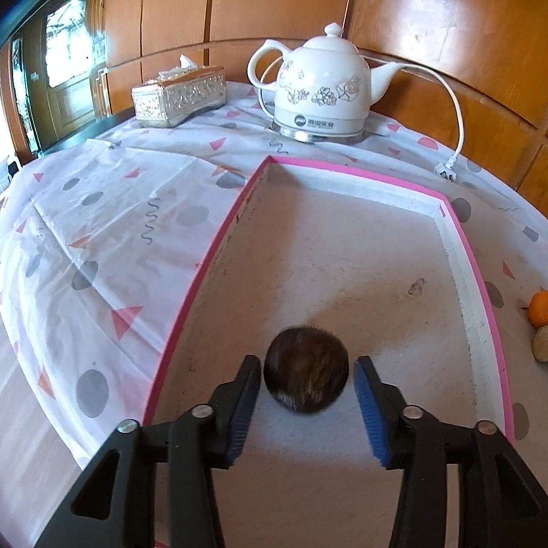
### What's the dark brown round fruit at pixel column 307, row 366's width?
4.0 cm

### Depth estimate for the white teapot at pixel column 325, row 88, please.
26.4 cm

